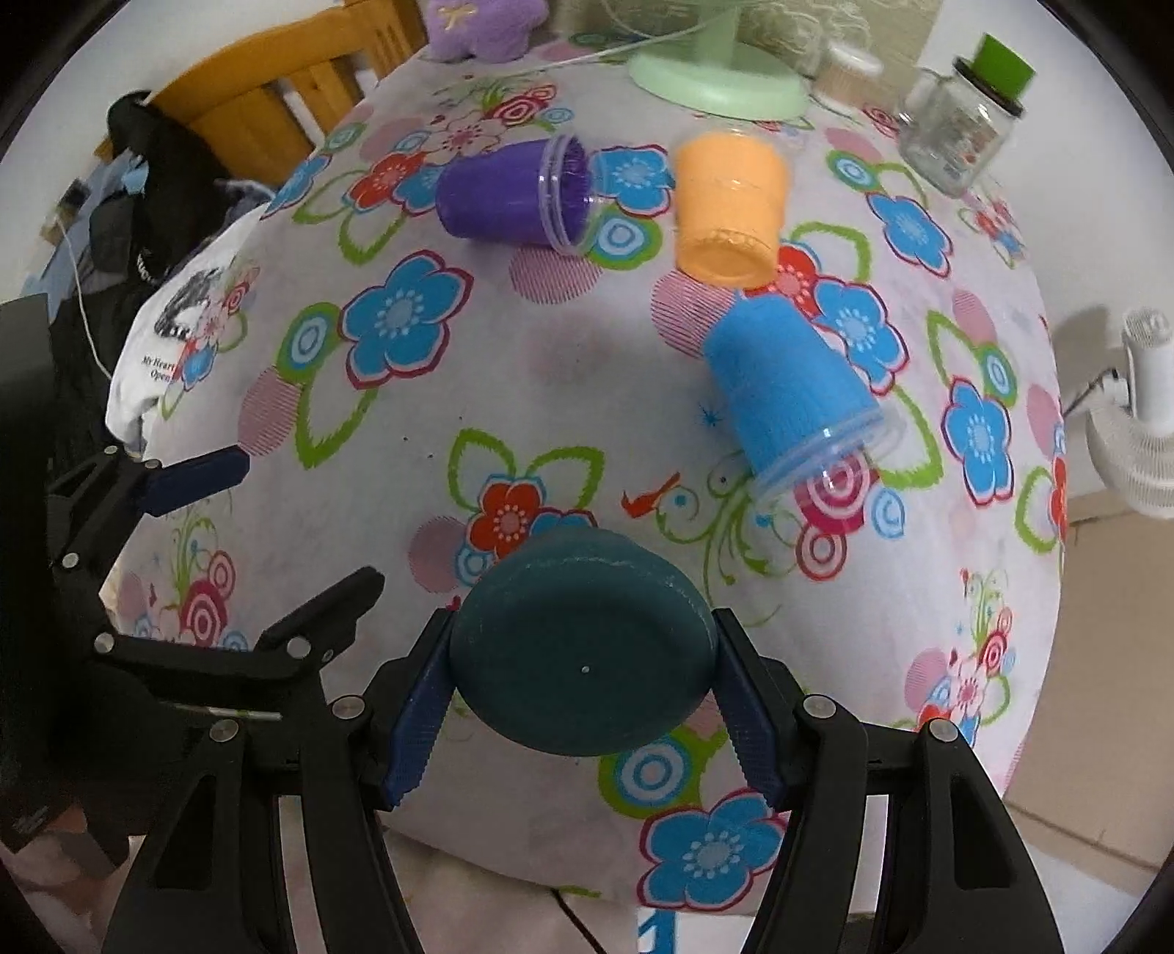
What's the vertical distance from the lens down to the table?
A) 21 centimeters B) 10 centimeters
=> A)
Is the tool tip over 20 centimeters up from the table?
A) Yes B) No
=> B)
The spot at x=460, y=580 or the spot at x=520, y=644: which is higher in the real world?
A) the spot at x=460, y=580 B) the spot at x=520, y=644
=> B)
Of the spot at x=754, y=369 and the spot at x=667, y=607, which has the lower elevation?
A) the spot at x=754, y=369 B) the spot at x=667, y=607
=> A)
